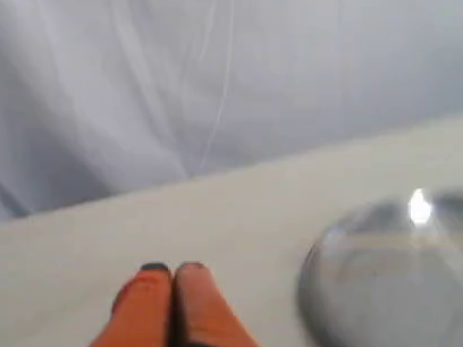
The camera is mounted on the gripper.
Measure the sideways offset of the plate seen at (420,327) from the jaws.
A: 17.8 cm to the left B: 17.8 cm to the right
B

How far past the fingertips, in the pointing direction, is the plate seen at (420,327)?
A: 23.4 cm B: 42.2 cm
A

